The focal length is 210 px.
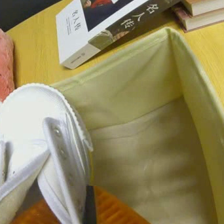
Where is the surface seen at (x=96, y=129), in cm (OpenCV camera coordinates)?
(-2.5, 3.3, 34.1)

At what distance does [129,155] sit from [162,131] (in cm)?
6.3

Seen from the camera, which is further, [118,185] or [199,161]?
[118,185]

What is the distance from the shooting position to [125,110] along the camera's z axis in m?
0.293

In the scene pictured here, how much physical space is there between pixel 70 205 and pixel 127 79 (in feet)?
0.542

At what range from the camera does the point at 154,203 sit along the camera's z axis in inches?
10.92

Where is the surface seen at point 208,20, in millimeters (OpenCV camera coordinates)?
(185, -188, 335)

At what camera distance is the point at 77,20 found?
1.324 feet

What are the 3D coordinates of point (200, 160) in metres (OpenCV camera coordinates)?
(0.124, 0.077, 0.273)

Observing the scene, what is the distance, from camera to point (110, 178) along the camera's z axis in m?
0.314

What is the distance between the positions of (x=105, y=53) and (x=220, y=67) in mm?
223

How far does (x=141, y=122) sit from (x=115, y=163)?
0.268 ft

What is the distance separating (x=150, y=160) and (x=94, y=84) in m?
0.155

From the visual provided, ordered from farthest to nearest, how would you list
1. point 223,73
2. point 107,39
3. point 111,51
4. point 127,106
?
1. point 111,51
2. point 107,39
3. point 223,73
4. point 127,106

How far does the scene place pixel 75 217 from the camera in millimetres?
92

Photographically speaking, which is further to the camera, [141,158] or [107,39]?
[107,39]

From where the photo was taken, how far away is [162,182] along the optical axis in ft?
0.930

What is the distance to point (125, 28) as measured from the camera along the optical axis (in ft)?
1.112

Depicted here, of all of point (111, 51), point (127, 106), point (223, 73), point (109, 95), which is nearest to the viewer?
point (109, 95)

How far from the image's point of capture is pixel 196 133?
285mm

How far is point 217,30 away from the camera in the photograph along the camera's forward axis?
34.4cm

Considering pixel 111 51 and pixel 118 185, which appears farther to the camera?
pixel 111 51

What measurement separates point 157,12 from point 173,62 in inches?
6.19
